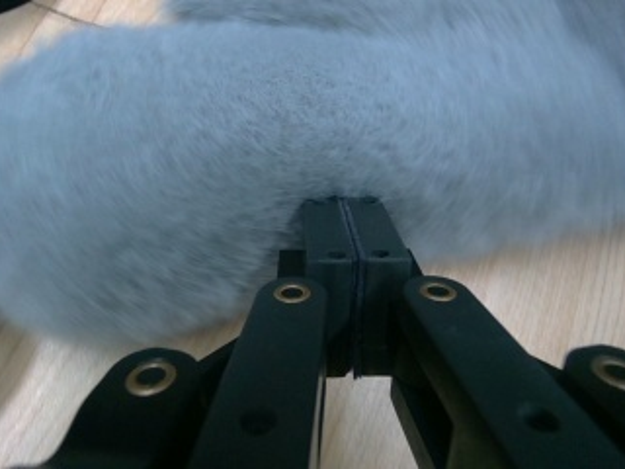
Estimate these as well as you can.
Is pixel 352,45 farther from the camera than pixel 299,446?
yes
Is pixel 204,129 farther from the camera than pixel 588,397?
yes
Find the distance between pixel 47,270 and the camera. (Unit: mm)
98 mm
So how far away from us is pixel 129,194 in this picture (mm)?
102 mm
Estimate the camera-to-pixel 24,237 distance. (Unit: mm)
98 mm
